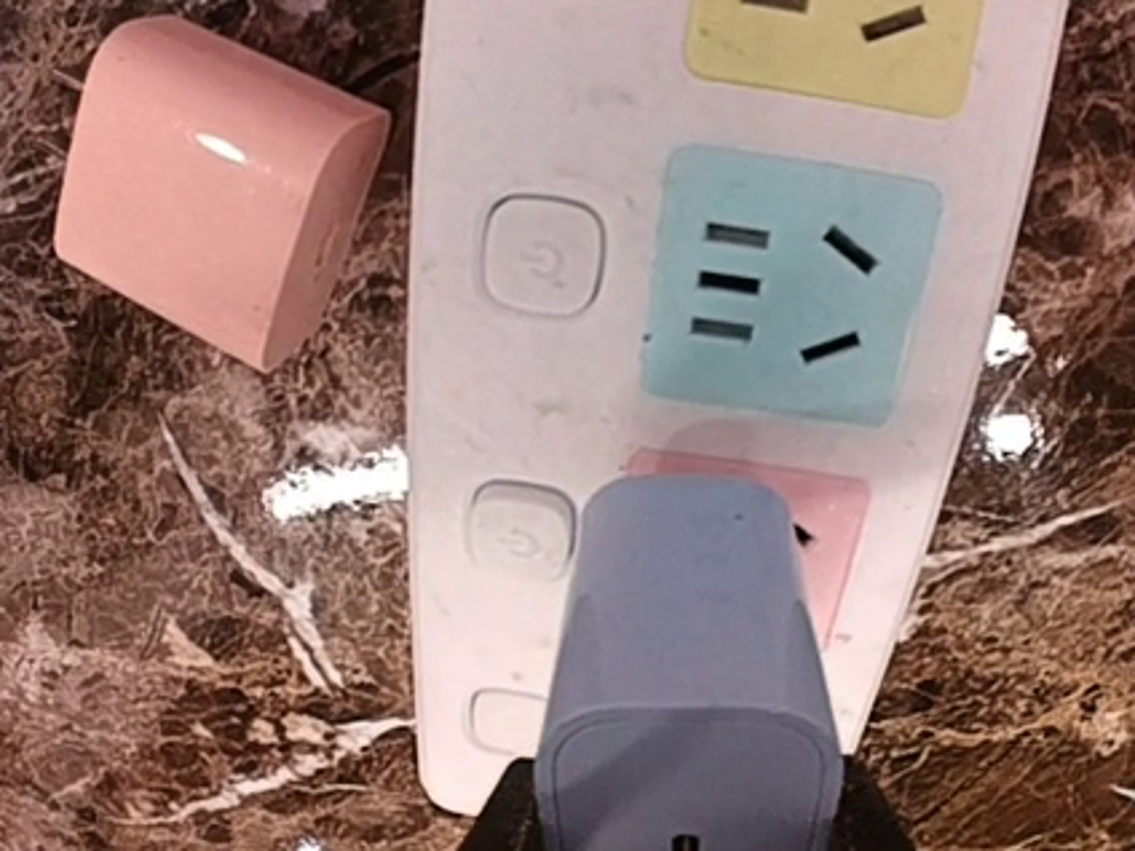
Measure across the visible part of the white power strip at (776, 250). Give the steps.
True size ≈ 7.5 cm
Edges: (416, 214), (1004, 273)
Apparent size = √((1004 − 416)² + (273 − 214)²) = 591 px
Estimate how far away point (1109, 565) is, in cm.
16.4
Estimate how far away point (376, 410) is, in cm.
15.9
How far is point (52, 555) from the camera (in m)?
0.18
